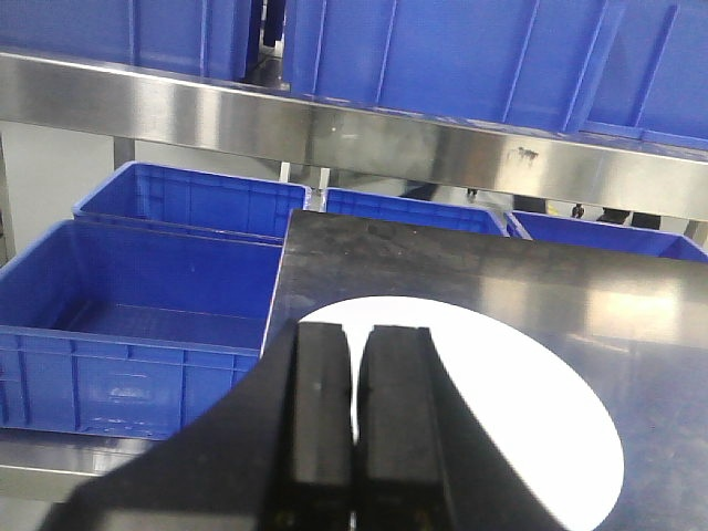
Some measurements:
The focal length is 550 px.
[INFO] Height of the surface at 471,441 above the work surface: 166 mm
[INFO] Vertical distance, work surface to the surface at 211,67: 113 mm
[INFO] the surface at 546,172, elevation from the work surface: 70 mm
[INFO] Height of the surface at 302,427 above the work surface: 160 mm
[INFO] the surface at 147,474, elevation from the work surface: 170 mm
